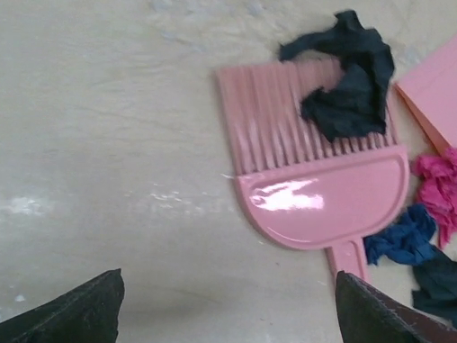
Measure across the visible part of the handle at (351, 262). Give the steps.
Physical span ~ 2.4 cm
Edge pixels: (329, 266), (366, 260)
Apparent span = sqrt((366 - 329)**2 + (266 - 260)**2) = 37 px
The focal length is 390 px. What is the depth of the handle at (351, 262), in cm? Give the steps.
Distance from the camera = focal length * physical span / apparent span = 390 * 2.4 / 37 = 25.3 cm
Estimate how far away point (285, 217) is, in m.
0.230
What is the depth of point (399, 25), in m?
0.273
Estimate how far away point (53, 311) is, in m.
0.100
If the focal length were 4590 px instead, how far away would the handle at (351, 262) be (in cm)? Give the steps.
Distance from the camera = focal length * physical span / apparent span = 4590 * 2.4 / 37 = 297.7 cm
